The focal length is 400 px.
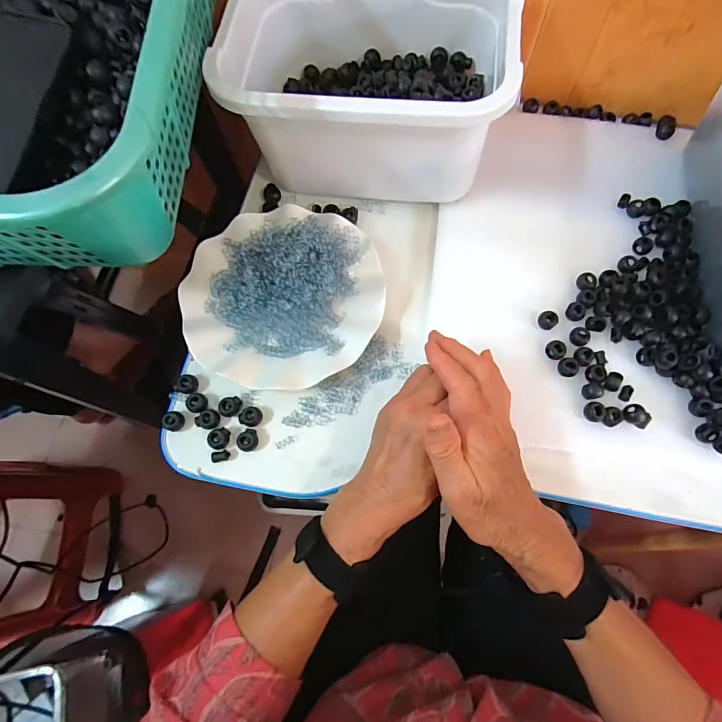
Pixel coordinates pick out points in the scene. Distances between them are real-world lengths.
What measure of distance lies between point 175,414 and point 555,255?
395mm

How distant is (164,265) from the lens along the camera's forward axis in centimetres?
55.9

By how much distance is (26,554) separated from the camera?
0.961 m

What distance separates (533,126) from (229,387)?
436 mm

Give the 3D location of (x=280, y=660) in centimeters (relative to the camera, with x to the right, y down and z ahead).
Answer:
(-5.3, 20.2, 26.5)

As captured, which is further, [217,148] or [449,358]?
[217,148]

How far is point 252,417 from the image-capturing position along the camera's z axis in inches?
14.16

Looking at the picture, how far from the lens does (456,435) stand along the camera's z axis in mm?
254

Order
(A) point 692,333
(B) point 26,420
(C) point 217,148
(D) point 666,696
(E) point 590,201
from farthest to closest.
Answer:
1. (B) point 26,420
2. (C) point 217,148
3. (E) point 590,201
4. (A) point 692,333
5. (D) point 666,696

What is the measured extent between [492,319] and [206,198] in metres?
0.435

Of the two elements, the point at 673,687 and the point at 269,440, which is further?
the point at 269,440

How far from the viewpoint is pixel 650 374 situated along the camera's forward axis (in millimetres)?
347

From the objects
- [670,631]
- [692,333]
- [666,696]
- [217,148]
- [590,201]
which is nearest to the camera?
[666,696]

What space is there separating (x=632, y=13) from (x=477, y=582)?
2.011 feet

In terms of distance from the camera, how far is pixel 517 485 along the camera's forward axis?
0.875 feet

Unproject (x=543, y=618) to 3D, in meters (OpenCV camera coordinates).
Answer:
(0.204, 0.286, 0.417)

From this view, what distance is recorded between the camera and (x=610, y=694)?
0.782 ft

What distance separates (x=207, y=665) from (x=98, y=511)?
2.703 ft

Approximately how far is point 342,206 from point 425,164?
0.307 ft

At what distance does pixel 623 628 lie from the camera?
0.802ft

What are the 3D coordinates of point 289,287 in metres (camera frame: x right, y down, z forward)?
(-0.064, -0.066, 0.382)

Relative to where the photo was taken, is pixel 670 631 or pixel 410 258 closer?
pixel 410 258

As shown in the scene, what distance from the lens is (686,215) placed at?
397mm
